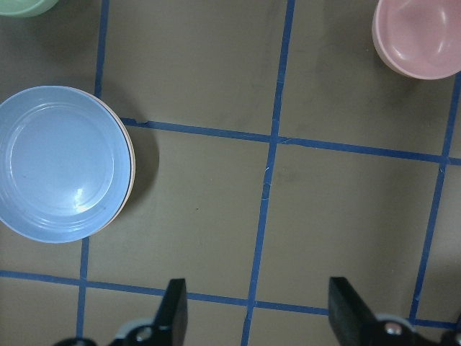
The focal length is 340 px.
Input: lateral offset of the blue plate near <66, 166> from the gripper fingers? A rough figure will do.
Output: Left by 24 cm
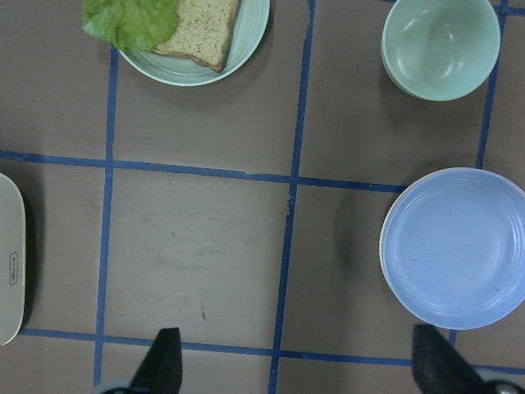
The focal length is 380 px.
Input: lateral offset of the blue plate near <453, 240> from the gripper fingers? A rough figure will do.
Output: Right by 24 cm
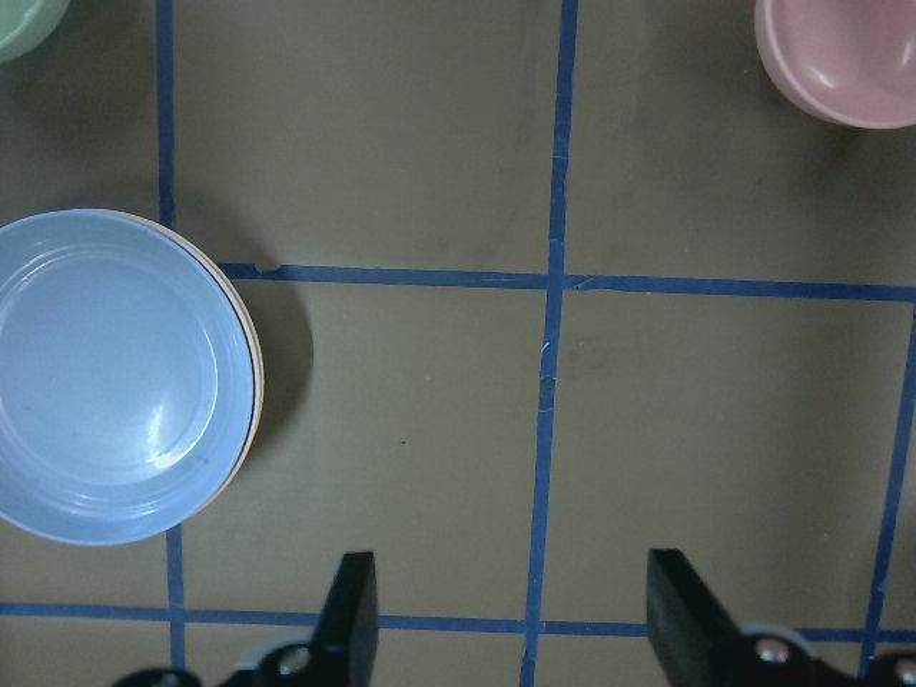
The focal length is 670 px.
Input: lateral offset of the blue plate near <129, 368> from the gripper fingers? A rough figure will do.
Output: Left by 22 cm
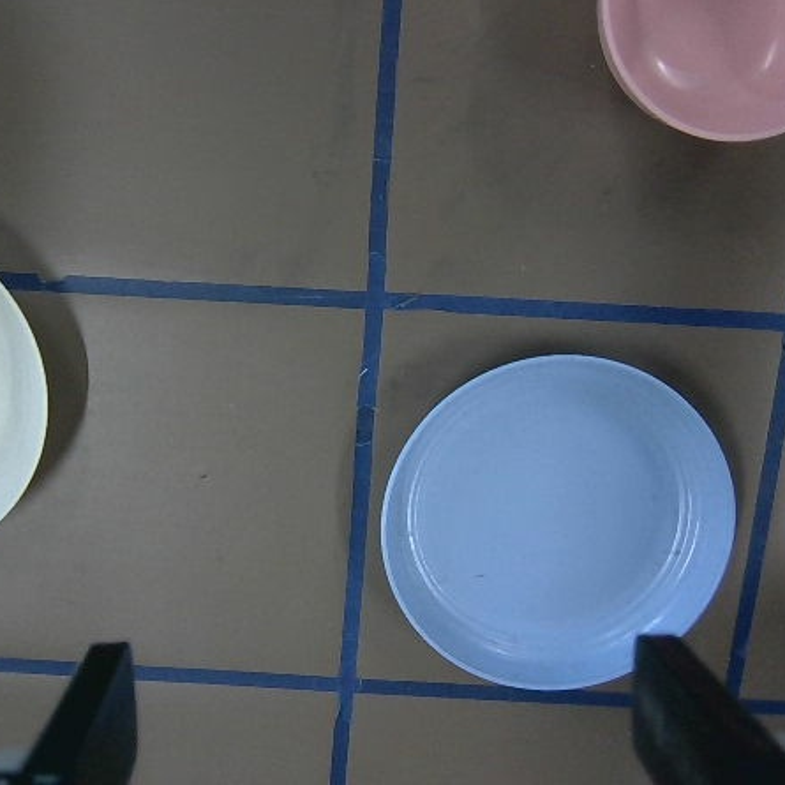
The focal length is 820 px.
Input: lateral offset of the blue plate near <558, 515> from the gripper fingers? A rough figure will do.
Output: Right by 13 cm
